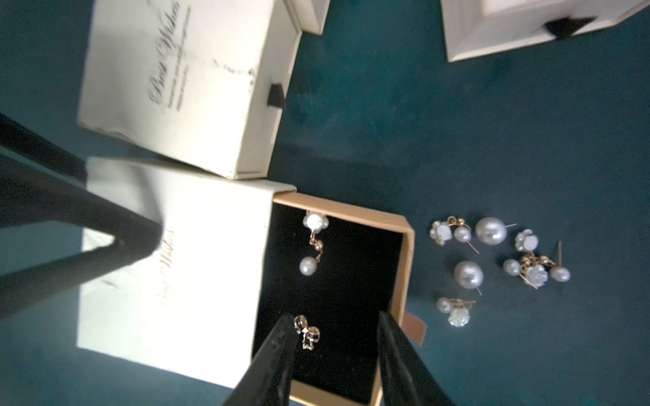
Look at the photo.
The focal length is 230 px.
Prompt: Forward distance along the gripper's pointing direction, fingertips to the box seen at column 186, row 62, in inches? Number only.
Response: 2.0

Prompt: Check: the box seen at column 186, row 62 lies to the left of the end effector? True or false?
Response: True.

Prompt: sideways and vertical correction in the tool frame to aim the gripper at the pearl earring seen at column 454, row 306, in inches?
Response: right by 2.9 and down by 0.9

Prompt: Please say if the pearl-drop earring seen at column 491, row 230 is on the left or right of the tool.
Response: right

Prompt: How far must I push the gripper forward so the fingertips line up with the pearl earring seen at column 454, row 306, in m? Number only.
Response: 0.030

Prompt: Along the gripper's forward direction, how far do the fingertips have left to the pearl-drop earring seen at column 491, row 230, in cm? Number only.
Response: 3.8

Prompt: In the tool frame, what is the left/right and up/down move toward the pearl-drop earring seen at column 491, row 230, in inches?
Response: right by 3.4 and up by 0.8

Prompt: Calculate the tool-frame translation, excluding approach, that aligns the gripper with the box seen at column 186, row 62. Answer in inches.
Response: left by 2.4 and up by 3.7

